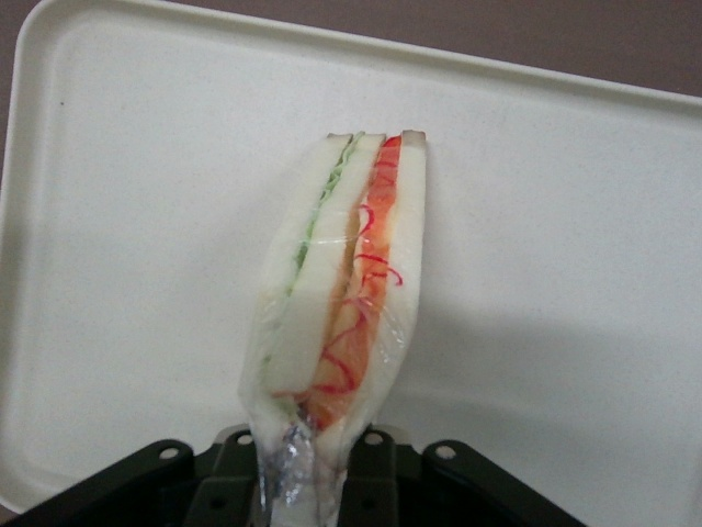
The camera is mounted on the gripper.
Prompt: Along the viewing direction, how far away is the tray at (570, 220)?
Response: 202 mm.

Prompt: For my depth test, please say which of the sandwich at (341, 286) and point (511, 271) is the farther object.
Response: Point (511, 271).

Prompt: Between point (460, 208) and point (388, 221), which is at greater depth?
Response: Point (460, 208).

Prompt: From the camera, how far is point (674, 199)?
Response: 198 mm.

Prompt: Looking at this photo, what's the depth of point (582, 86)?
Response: 193 mm.

